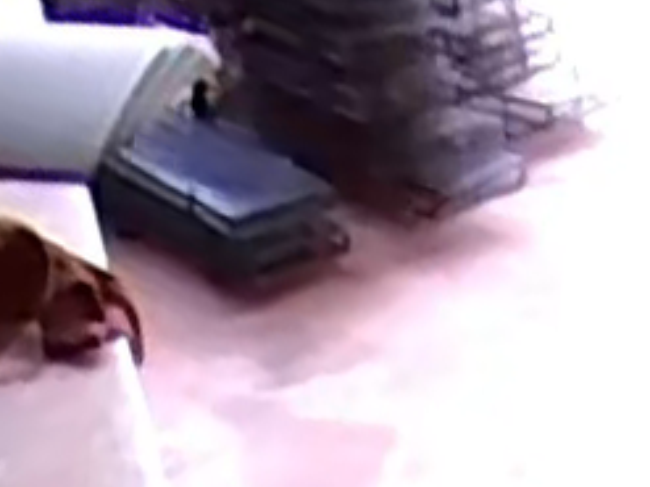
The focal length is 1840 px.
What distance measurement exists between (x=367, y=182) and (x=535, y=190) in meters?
0.216

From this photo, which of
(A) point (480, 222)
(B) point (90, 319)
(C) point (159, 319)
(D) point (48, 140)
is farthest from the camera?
(A) point (480, 222)

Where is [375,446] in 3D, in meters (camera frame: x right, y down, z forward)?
(0.049, 0.198, 1.791)

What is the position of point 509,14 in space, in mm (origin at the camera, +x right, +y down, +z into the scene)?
(217, -269, 2175)

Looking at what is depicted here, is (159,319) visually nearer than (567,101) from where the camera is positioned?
Yes

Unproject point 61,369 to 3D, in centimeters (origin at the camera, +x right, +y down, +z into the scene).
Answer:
(-12.3, 5.9, 86.7)

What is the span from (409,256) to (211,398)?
0.309 meters

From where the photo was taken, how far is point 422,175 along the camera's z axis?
208.0 centimetres

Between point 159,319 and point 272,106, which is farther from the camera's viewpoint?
point 272,106

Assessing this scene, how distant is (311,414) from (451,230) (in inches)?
13.68

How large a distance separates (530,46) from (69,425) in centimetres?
147.6

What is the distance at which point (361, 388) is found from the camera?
6.165 ft

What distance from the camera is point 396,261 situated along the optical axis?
2.053 metres

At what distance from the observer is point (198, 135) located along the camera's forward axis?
2.038m

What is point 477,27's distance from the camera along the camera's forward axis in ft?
7.048

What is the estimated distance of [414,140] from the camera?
208.3cm

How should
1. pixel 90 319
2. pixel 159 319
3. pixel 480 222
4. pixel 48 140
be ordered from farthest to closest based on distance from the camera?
pixel 480 222
pixel 159 319
pixel 48 140
pixel 90 319

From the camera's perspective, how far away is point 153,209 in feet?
6.523

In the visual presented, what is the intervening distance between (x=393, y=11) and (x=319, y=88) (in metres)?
0.118

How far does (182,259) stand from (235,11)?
34.8 cm

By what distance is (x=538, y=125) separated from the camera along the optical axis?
2228 mm

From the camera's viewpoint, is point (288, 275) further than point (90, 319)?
Yes

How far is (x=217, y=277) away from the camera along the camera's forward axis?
6.582 ft
